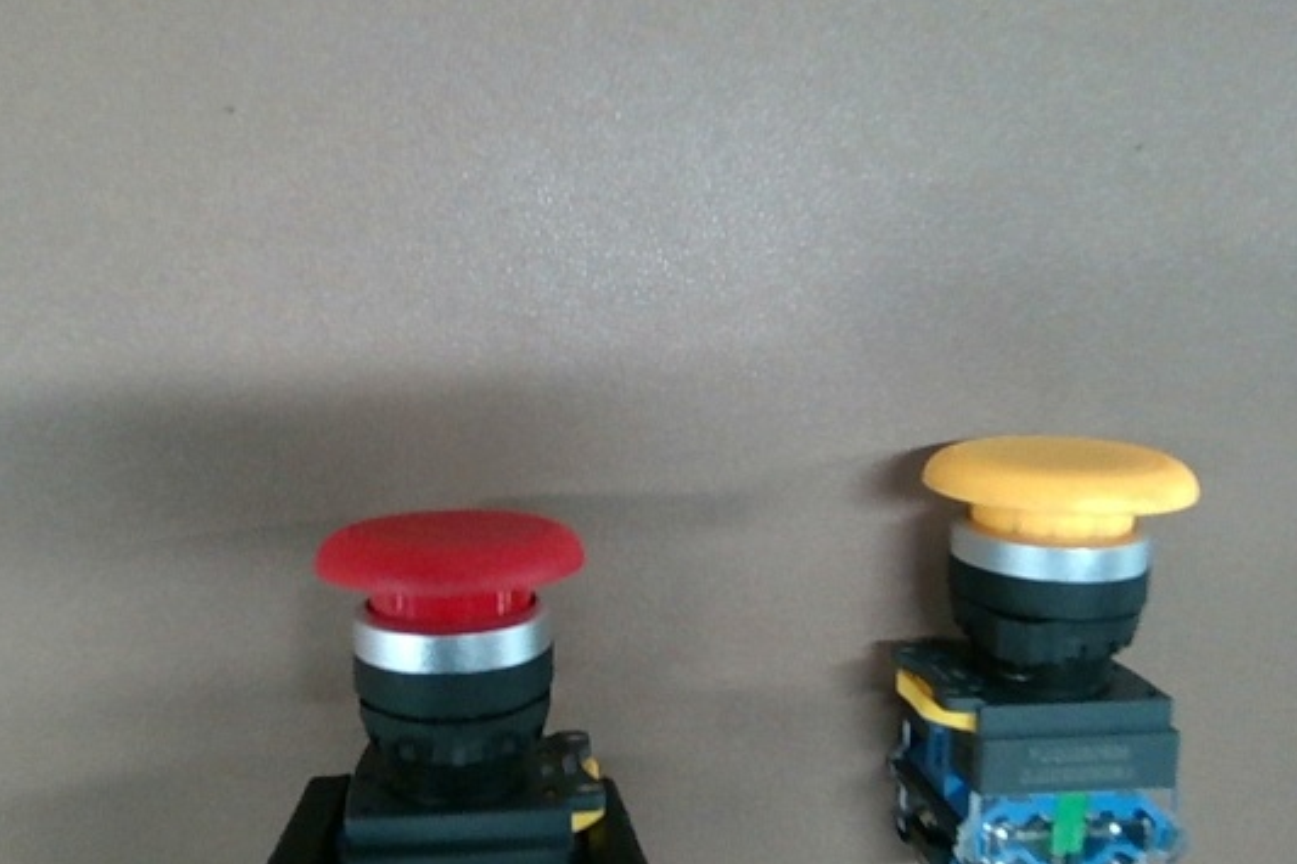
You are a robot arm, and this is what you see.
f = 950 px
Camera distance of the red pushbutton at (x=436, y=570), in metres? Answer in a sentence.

Looking through the camera, the red pushbutton at (x=436, y=570) is about 0.125 metres away.

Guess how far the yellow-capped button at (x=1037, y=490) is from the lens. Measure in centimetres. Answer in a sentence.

The distance from the camera to the yellow-capped button at (x=1037, y=490) is 14.0 centimetres.

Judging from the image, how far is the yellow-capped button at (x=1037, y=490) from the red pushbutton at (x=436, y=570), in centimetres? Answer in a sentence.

The distance separating the yellow-capped button at (x=1037, y=490) and the red pushbutton at (x=436, y=570) is roughly 9.1 centimetres.

